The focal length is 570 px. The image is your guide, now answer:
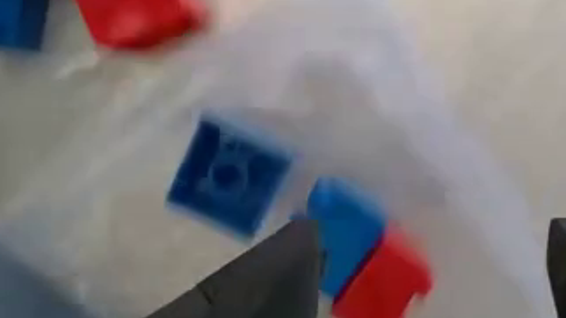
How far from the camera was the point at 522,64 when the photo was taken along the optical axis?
0.198 m

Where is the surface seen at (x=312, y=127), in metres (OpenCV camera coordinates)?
(0.011, -0.012, 0.207)

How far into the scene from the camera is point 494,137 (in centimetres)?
20.3

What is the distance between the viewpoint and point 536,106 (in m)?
0.200

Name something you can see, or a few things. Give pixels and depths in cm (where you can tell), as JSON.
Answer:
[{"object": "clear tub", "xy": [378, 90]}, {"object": "blue square", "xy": [229, 171], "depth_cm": 19.3}]

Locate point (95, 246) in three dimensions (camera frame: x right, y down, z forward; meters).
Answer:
(-0.068, 0.032, 0.221)

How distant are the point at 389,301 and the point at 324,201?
0.128 feet

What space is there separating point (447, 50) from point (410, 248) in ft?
0.239

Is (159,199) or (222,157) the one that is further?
(159,199)

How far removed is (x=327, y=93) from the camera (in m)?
0.205

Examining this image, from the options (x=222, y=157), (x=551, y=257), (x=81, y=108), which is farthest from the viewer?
(x=81, y=108)

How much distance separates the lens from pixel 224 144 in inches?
7.49

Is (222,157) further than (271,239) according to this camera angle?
Yes

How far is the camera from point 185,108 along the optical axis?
0.686 ft

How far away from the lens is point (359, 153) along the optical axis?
207 mm

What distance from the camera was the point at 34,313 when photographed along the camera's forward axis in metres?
0.225

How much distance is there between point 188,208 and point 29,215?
0.067m

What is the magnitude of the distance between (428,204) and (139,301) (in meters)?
0.114
